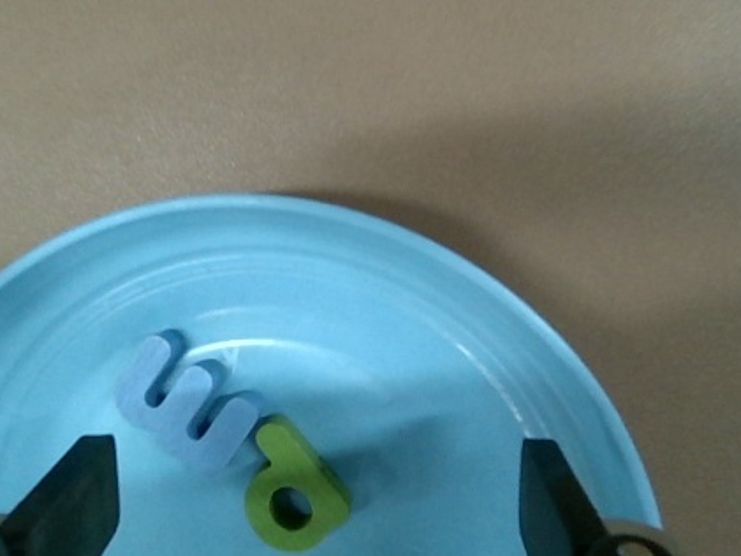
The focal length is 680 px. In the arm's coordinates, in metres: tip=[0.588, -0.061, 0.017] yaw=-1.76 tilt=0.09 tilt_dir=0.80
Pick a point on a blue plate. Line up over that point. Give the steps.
Blue plate: at (403, 361)
Where the gripper would land: (325, 456)
Gap right in the picture ≈ 0.021 m
Gap up in the picture ≈ 0.023 m
Picture right, in the arm's axes = (cos(yaw), sin(yaw)) = (cos(-1.76), sin(-1.76)) = (-0.188, -0.982)
Picture up, in the arm's axes = (-sin(yaw), cos(yaw)) = (0.982, -0.188)
Move = gap right × picture right + gap up × picture up = 0.021 × (-0.188, -0.982) + 0.023 × (0.982, -0.188) = (0.019, -0.025) m
New position = tip + move = (0.588, -0.061) + (0.019, -0.025) = (0.607, -0.086) m
Length of the move = √(0.019² + (-0.025)²) = 0.031 m
Lined up already (within 0.02 m)? 0.031 ≥ 0.02, so no
